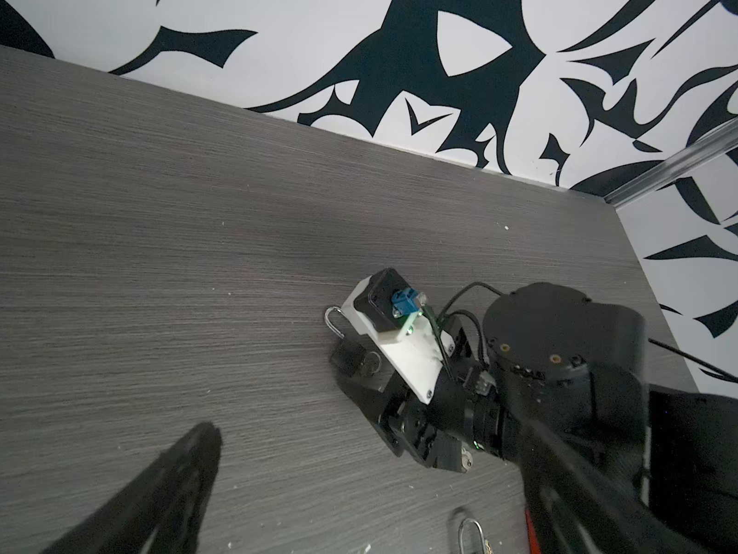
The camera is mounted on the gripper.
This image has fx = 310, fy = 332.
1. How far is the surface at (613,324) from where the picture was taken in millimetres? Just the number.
146
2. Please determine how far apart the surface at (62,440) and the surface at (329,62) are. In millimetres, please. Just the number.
425
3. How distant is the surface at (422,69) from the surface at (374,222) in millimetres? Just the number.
199
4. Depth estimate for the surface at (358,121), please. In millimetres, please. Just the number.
458
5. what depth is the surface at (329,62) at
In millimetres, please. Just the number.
375
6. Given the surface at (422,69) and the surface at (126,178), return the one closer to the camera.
surface at (126,178)
